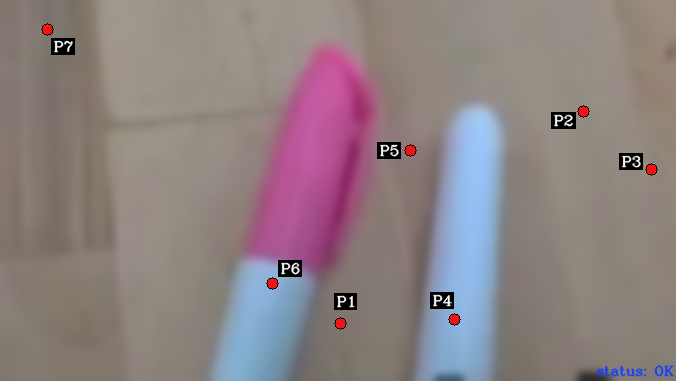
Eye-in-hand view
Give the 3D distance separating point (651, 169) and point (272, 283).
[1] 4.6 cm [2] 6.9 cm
[2] 6.9 cm
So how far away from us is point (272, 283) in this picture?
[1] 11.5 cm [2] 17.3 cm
[1] 11.5 cm
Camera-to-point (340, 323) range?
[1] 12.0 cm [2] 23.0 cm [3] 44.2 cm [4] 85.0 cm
[1] 12.0 cm
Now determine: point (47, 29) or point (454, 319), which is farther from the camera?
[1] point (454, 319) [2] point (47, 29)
[2] point (47, 29)
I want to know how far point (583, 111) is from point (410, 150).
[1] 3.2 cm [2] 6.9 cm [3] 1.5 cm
[1] 3.2 cm
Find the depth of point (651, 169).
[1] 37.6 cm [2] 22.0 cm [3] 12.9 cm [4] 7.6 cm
[3] 12.9 cm
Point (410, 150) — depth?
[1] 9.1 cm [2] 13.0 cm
[2] 13.0 cm
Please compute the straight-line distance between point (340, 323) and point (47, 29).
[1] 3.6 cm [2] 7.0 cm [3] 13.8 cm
[2] 7.0 cm
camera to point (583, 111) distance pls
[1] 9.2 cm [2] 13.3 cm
[2] 13.3 cm
